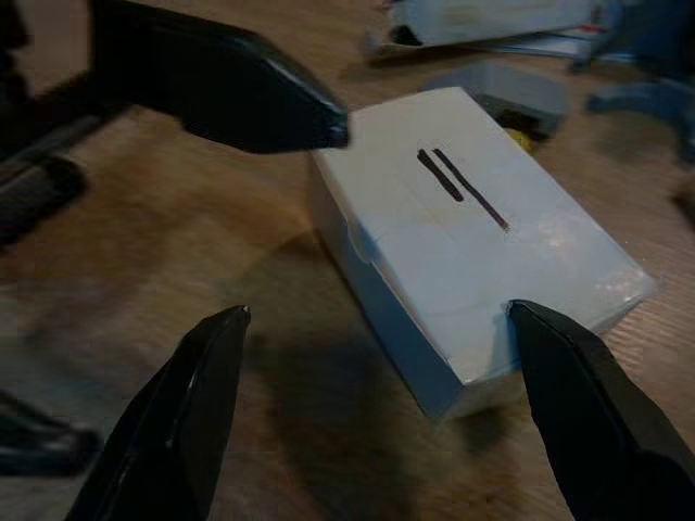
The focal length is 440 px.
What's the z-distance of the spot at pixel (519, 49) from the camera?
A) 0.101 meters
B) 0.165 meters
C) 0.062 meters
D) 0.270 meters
D)
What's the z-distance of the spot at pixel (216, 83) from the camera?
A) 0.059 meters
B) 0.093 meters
B)
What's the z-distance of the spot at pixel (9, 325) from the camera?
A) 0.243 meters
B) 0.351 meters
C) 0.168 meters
C)
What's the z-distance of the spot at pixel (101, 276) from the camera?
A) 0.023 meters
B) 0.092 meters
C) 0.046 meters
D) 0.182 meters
D)
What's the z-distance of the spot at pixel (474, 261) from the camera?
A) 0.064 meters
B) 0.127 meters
B)
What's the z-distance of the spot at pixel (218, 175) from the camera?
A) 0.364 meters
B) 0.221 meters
B)
